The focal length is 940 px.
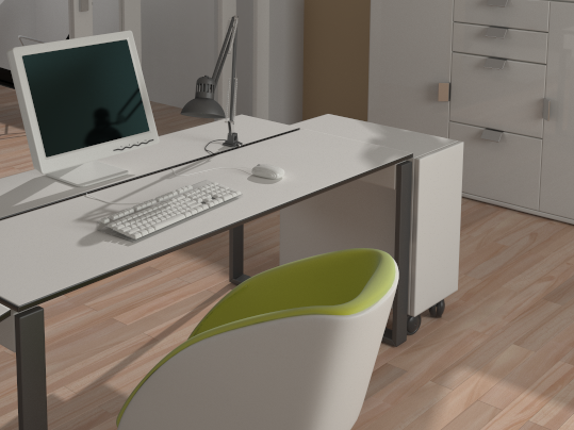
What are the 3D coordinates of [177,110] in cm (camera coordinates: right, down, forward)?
(-62, -58, 526)

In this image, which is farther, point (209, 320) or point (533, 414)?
point (533, 414)

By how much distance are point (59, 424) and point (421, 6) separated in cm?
285

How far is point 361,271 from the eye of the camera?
2174 mm

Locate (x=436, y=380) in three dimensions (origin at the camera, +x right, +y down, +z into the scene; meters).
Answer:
(0.49, 0.53, 3.26)

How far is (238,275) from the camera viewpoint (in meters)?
3.93

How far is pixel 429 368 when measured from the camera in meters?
3.33

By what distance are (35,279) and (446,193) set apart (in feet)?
5.57

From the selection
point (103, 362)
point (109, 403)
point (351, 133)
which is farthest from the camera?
point (351, 133)

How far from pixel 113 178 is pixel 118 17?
6.74 ft

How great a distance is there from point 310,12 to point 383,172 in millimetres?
2706

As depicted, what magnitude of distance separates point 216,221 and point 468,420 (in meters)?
1.04

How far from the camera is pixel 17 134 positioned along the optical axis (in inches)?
236

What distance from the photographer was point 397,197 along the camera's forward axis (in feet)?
10.7

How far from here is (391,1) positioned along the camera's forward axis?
4908 millimetres

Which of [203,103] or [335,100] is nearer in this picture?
[203,103]

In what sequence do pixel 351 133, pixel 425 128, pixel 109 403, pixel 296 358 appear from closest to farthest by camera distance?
pixel 296 358
pixel 109 403
pixel 351 133
pixel 425 128

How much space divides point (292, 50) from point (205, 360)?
13.2 feet

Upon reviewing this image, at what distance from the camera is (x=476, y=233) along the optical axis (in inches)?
177

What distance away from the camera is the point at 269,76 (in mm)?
5842

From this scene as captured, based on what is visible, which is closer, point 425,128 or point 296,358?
point 296,358

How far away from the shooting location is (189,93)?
530cm

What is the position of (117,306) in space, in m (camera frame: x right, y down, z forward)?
(-0.65, 0.34, 3.72)
